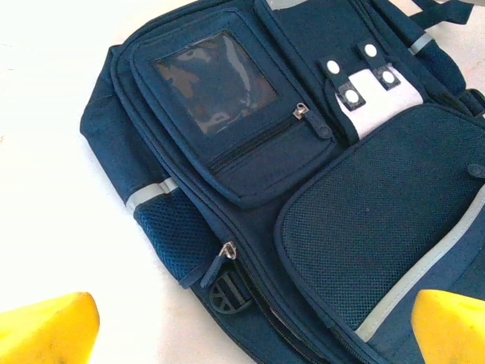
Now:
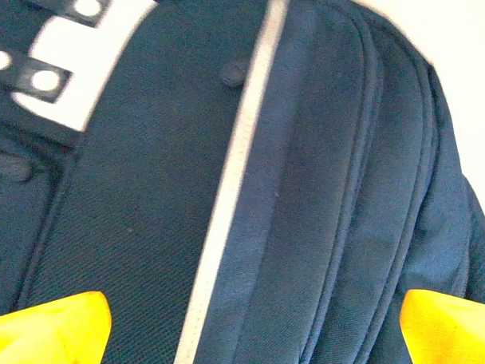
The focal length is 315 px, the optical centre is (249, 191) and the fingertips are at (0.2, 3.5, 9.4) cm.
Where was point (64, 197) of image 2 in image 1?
[338, 164]
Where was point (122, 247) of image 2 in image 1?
[361, 216]
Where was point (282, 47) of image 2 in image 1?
out of view
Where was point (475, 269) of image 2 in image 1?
out of view
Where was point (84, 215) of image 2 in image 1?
[345, 182]
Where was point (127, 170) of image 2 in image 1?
[379, 176]
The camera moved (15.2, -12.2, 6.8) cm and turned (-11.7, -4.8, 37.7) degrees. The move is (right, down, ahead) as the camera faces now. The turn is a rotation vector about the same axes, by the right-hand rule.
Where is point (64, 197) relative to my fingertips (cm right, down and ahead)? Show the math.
Match in image 1: (338, 164)
Lens distortion: small
With the camera's turn undone = (338, 164) rotated by (11.7, 4.8, -37.7) degrees = (311, 37)
Disparity in x = 311 - 64 = 247 px
Pixels from centre = 311 - 249 = 62 px
Depth = (focal length · move right - pixels from centre · move ahead) / disparity = (315 · 15.2 - 62 · 6.8) / 247 = (4788 - 421.6) / 247 = 4366.4 / 247 = 17.7 cm
Right of the camera = (x - centre x) · depth / focal length = (64 - 249) · 17.7 / 315 = -10.4 cm
Down from the camera = (y - centre y) · depth / focal length = (197 - 191) · 17.7 / 315 = 0.3 cm
From the fingertips = (right, down, depth) - fingertips = (-10.4, 0.3, 17.7) - (0.2, 3.5, 9.4) = (-10.6, -3.2, 8.3) cm
Would the fingertips close on that exact spot? no
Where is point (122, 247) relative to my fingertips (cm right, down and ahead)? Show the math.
Match in image 1: (361, 216)
Lens distortion: small
With the camera's turn undone = (361, 216) rotated by (11.7, 4.8, -37.7) degrees = (364, 68)
Disparity in x = 364 - 122 = 242 px
Pixels from centre = 364 - 249 = 115 px
Depth = (focal length · move right - pixels from centre · move ahead) / disparity = (315 · 15.2 - 115 · 6.8) / 242 = (4788 - 782) / 242 = 4006 / 242 = 16.6 cm
Right of the camera = (x - centre x) · depth / focal length = (122 - 249) · 16.6 / 315 = -6.7 cm
Down from the camera = (y - centre y) · depth / focal length = (247 - 191) · 16.6 / 315 = 3.0 cm
From the fingertips = (right, down, depth) - fingertips = (-6.7, 3.0, 16.6) - (0.2, 3.5, 9.4) = (-6.9, -0.5, 7.2) cm
Would the fingertips close on that exact spot? no
